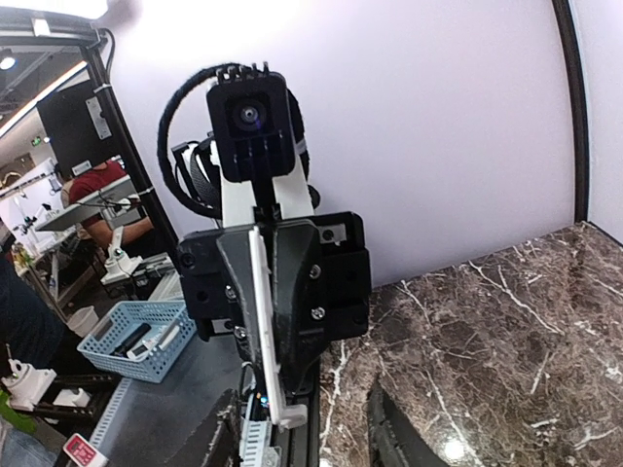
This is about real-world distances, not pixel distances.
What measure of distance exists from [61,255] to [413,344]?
3620 mm

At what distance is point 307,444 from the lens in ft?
1.41

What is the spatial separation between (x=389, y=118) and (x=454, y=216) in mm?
265

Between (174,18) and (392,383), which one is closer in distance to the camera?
(392,383)

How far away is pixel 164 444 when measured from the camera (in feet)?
1.58

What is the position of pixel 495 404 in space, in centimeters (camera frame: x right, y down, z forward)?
(27.4, 24.1, 37.6)

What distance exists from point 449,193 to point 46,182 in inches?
161.86

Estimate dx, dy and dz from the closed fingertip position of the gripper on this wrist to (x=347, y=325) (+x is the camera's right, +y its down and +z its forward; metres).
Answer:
(0.024, -0.002, 0.082)

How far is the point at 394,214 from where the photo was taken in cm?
69.8

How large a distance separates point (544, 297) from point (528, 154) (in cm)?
33.2

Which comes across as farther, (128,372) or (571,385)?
(128,372)

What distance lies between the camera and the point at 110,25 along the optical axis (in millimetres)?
524

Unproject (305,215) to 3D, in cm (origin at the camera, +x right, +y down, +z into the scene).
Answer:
(0.1, -1.0, 17.8)

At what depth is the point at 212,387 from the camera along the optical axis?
59.0 centimetres

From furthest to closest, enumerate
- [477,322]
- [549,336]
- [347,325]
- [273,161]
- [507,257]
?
1. [507,257]
2. [477,322]
3. [549,336]
4. [347,325]
5. [273,161]

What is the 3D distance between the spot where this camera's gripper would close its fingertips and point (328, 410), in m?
0.45

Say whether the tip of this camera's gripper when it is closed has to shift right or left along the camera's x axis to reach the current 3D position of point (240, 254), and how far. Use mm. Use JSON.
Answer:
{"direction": "left", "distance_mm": 27}

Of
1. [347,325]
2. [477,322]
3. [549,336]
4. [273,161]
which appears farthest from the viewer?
[477,322]

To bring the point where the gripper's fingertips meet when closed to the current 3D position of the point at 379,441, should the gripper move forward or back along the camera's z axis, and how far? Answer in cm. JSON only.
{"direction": "back", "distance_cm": 2.0}

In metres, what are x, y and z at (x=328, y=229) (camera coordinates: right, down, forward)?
(0.014, -0.003, 0.181)

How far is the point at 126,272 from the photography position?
3.855 feet

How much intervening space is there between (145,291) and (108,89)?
0.84 meters

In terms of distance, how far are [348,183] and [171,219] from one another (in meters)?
0.40

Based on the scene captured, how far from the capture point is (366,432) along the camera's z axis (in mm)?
419

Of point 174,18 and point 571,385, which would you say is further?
point 174,18

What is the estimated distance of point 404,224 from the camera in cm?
70.6

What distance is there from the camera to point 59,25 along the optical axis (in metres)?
0.39
